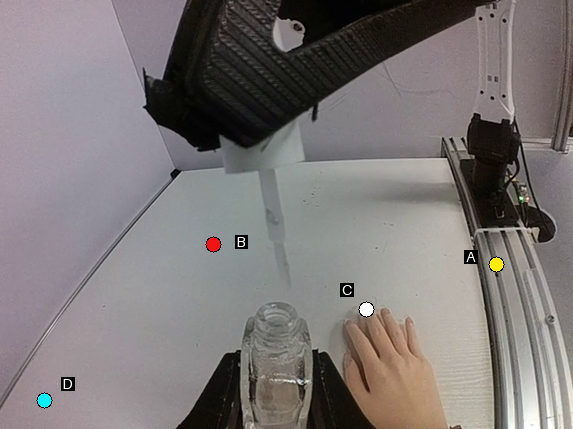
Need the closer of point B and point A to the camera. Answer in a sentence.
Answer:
When point B and point A are compared by distance to the camera, the closer is point A.
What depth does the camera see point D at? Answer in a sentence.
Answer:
Relative to the camera, point D sits at a depth of 32.0 cm.
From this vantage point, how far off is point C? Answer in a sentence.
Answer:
Point C has a depth from the camera of 35.1 cm.
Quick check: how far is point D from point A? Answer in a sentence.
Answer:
The real-world distance between point D and point A is approximately 71.8 cm.
